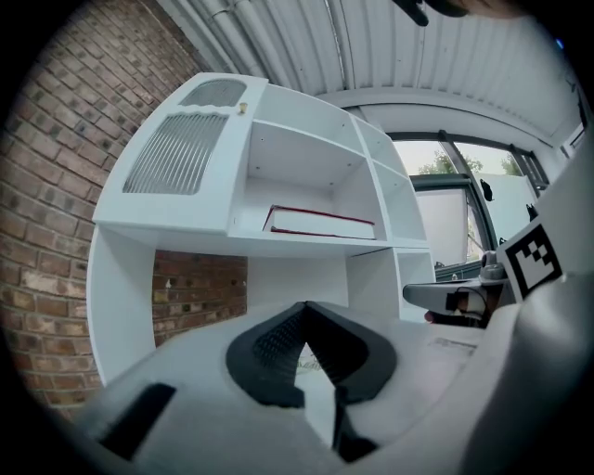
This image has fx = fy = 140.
the camera and the book at pixel (x=321, y=223) more than 26 in apart? (yes/no) no
the camera and point (x=300, y=108) more than 40 in apart? (yes/no) no
the camera and point (x=359, y=277) more than 7.6 in apart? (yes/no) yes
the camera and point (x=387, y=134) more than 20 in apart? (yes/no) yes
the camera and point (x=317, y=184) more than 30 in apart? (yes/no) no
the camera and point (x=372, y=131) more than 10 in apart? (yes/no) yes
How far into the scene is point (x=313, y=224), counting from the camera, in inches? 10.9 in
Point (x=366, y=112) — depth, in inches? 40.4 in
